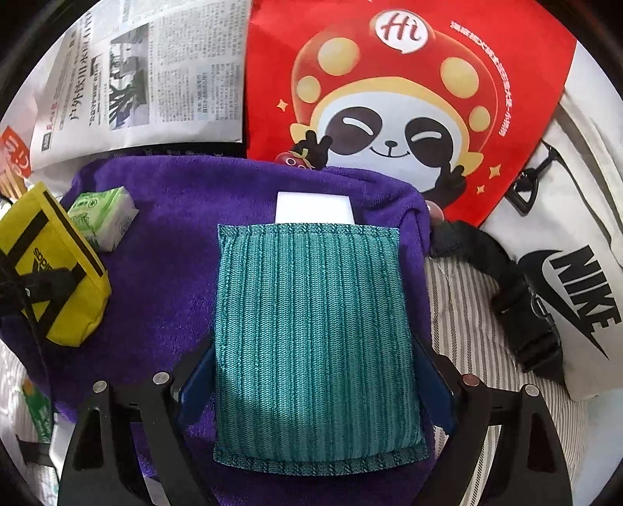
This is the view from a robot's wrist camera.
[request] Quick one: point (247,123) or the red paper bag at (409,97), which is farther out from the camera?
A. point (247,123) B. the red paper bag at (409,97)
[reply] A.
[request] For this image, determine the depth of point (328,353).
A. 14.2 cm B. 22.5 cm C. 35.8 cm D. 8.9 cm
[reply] D.
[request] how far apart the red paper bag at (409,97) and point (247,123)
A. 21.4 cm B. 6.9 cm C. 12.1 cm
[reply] C.
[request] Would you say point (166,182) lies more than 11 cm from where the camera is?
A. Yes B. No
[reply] A.
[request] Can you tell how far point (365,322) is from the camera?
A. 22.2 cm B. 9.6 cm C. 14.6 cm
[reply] B.
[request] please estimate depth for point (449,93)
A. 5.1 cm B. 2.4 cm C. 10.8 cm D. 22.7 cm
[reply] C.
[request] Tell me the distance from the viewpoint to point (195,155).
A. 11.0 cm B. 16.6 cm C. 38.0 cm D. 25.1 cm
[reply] B.
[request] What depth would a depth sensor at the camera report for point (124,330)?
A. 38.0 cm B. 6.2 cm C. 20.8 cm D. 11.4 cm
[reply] D.
